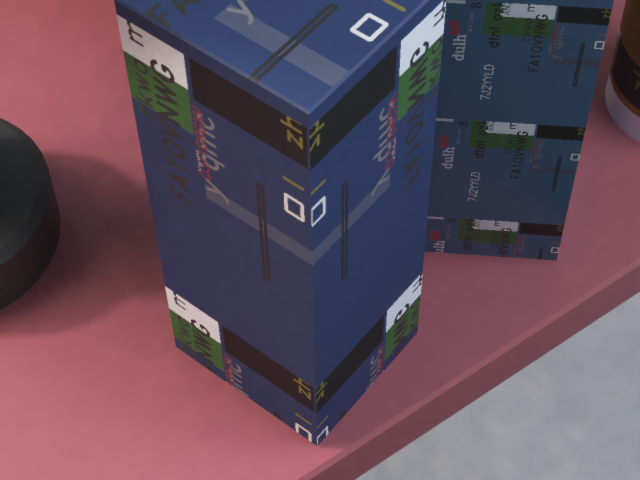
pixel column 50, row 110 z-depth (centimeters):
65.1
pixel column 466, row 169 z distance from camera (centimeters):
55.2
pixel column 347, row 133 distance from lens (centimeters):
41.3
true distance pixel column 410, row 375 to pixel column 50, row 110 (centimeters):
22.0
